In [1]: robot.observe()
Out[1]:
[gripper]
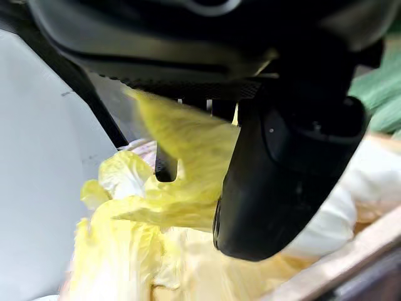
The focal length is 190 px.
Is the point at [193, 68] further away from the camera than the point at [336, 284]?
No.
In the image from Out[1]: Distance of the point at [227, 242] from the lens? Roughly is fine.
3 inches.
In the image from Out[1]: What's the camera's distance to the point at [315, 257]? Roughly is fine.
7 inches.
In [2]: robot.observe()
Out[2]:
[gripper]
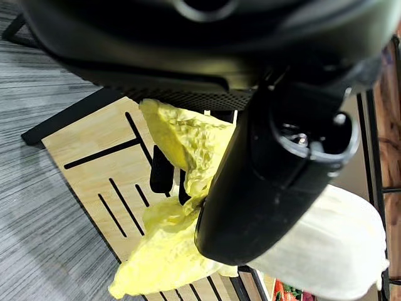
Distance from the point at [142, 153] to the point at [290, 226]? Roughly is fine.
20 inches.
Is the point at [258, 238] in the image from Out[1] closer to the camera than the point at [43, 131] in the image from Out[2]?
Yes.
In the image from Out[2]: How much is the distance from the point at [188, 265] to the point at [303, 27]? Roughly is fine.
6 inches.
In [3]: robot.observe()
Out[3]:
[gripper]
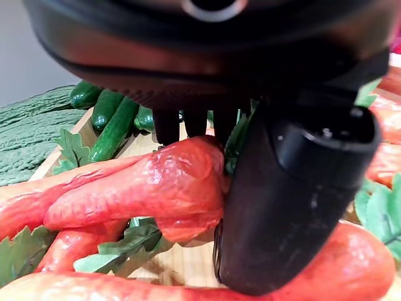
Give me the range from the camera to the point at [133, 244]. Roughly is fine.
4 inches.
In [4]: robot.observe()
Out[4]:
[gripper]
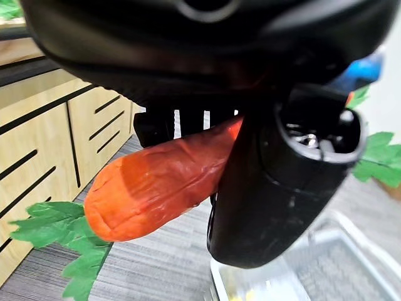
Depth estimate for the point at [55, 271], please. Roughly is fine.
25 inches.
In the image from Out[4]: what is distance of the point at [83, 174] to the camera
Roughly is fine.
30 inches.
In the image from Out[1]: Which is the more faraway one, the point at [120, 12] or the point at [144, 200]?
The point at [144, 200].
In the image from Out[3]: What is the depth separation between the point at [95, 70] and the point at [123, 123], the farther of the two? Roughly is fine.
9 inches.
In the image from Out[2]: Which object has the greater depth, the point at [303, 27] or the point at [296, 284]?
The point at [296, 284].
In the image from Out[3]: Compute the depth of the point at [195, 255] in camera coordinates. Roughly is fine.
5 inches.
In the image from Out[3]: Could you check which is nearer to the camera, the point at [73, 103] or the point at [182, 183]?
The point at [182, 183].
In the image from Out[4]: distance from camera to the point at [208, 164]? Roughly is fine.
4 inches.
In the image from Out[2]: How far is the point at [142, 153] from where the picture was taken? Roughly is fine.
21 inches.
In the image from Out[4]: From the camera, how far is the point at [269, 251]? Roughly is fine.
3 inches.
